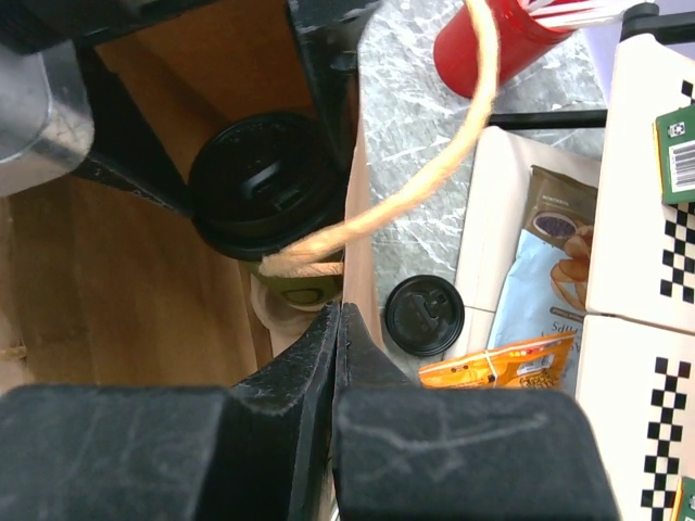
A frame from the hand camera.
Camera-to-orange snack packet range (meters)?
Answer: Looks like 0.464 m.
Check whether the black lid at (424, 312) measures more than 0.07 m from side to side.
Answer: Yep.
Please report the distance between the lens and the red cup. (Unit: meters)
Answer: The depth is 0.433 m.
